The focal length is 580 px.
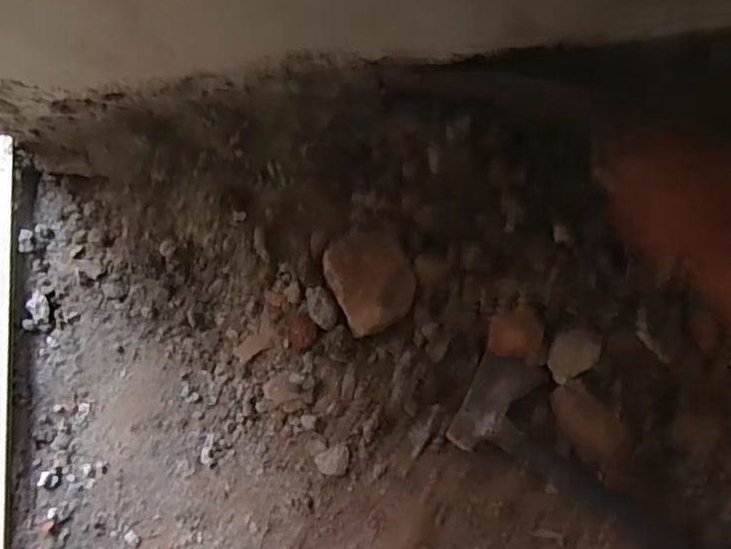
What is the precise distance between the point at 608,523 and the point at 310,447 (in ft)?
0.839

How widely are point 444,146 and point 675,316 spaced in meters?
0.239

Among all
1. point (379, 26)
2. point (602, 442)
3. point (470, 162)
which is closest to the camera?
point (379, 26)

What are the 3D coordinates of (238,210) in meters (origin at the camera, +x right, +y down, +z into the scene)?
(-0.115, -0.058, 0.529)

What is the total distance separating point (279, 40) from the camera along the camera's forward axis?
393 millimetres

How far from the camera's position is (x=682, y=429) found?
18.72 inches

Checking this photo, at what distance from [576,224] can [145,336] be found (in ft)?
1.310

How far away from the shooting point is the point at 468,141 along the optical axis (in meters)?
0.507

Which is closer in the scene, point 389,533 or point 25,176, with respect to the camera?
point 389,533

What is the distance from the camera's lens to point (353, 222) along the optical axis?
1.714ft

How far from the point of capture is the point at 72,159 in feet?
1.792

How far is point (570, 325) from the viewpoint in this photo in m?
0.480

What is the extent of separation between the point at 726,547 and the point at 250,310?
0.443 metres

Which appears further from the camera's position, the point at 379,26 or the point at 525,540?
the point at 525,540

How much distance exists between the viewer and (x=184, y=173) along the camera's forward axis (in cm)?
53.3

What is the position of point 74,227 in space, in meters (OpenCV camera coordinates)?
(-0.268, -0.043, 0.537)

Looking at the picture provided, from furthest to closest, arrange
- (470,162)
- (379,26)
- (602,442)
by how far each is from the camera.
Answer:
(470,162) > (602,442) > (379,26)

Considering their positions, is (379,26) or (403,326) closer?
(379,26)

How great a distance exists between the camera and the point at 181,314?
532 millimetres

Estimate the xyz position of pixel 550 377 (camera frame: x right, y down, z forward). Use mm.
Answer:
(154, 86, 479)

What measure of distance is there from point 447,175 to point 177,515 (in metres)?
0.382

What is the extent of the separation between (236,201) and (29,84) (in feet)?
0.586

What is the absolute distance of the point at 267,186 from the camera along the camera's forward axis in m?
0.528
